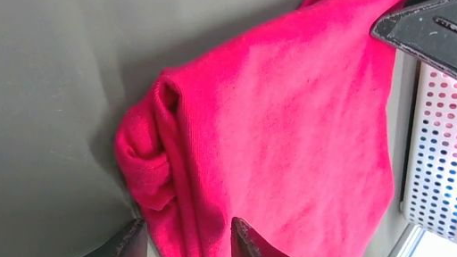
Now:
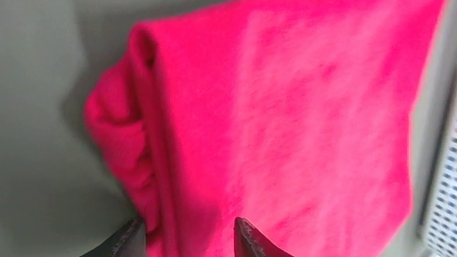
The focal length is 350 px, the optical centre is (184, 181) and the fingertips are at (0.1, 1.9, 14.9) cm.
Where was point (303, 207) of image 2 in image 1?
[302, 208]
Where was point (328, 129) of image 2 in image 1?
[318, 136]
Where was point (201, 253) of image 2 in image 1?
out of view
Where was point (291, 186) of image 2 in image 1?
[292, 192]
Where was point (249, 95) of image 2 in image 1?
[252, 119]
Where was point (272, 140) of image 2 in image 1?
[274, 154]
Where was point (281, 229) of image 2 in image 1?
[286, 231]
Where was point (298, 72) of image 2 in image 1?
[290, 91]
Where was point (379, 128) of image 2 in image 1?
[361, 125]
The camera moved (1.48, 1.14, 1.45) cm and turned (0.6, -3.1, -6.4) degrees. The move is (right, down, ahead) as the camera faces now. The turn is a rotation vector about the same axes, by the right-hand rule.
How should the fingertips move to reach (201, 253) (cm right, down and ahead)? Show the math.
Match in image 1: out of view, so can't triangulate
Estimated depth ≈ 15.2 cm
Right of the camera = (x − centre x) × depth ÷ focal length = (201 − 184) × 15.2 ÷ 350 = 0.7 cm
Down from the camera = (y − centre y) × depth ÷ focal length = (253 − 181) × 15.2 ÷ 350 = 3.1 cm
Offset = (right, down, depth) − fingertips = (0.7, 3.1, 15.2) − (0.1, 1.9, 14.9) = (0.6, 1.2, 0.3) cm
Would closing now pinch that exact spot? maybe
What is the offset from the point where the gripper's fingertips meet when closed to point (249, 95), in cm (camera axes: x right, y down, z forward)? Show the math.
Match in image 1: (252, 119)
Lens distortion: small
With the camera's turn undone = (252, 119) rotated by (-0.6, 3.1, 6.4) degrees = (278, 131)
Shift in y = 131 − 95 = 36 px
Pixels from centre = 131 − 181 = -50 px
Depth = (focal length × move down − pixels from centre × move ahead) ÷ shift = (350 × 1.14 − (-50) × 1.45) ÷ 36 = (399 − (-72.5)) ÷ 36 = 471.5 ÷ 36 = 13.1 cm
Right of the camera = (x − centre x) × depth ÷ focal length = (249 − 184) × 13.1 ÷ 350 = 2.4 cm
Down from the camera = (y − centre y) × depth ÷ focal length = (95 − 181) × 13.1 ÷ 350 = -3.2 cm
Offset = (right, down, depth) − fingertips = (2.4, -3.2, 13.1) − (0.1, 1.9, 14.9) = (2.3, -5.1, -1.8) cm
Would closing now pinch that exact spot? no
